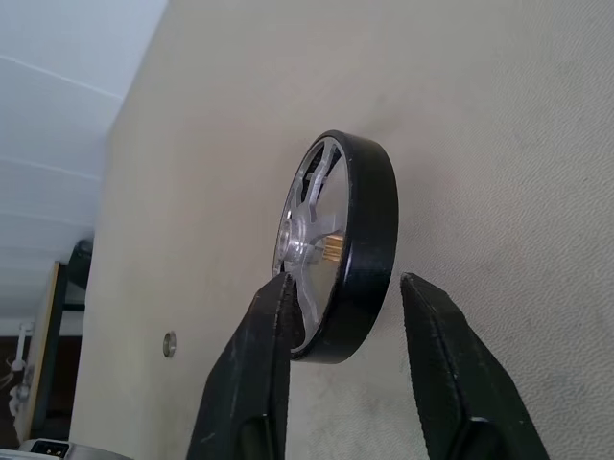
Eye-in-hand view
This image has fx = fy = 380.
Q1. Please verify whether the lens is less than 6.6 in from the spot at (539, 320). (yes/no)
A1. yes

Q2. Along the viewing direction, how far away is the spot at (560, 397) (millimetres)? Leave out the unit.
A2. 96

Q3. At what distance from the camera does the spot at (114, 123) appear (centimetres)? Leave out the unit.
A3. 77.1

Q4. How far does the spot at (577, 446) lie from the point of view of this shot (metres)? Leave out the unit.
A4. 0.092

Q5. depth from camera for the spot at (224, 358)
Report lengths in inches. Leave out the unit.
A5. 2.8

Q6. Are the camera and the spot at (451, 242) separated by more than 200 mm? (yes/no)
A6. no

